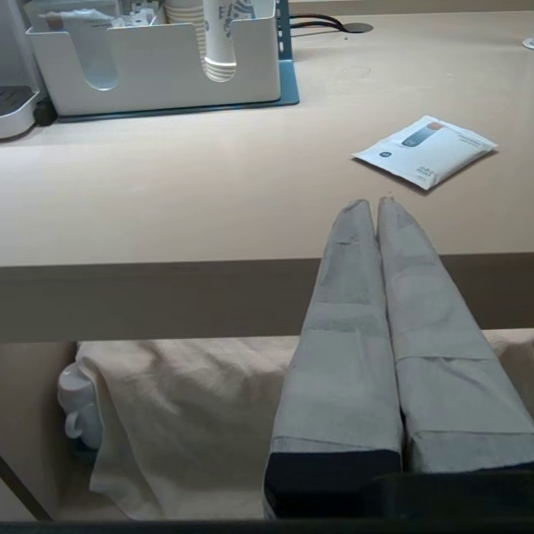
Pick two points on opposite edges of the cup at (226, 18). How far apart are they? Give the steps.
Physical size: about 5.7 cm
Edges: (204, 20), (254, 17)
Size in the image = sqrt((254 - 204)^2 + (20 - 17)^2) = 50 px
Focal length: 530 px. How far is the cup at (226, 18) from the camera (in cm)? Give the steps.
Distance from the camera = focal length * physical size / size in the image = 530 * 5.7 / 50 = 60.4 cm
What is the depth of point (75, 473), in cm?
79.5
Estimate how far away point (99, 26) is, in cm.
59.5
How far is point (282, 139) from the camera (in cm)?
59.4
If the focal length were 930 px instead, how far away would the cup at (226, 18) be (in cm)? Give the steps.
Distance from the camera = focal length * physical size / size in the image = 930 * 5.7 / 50 = 106.0 cm
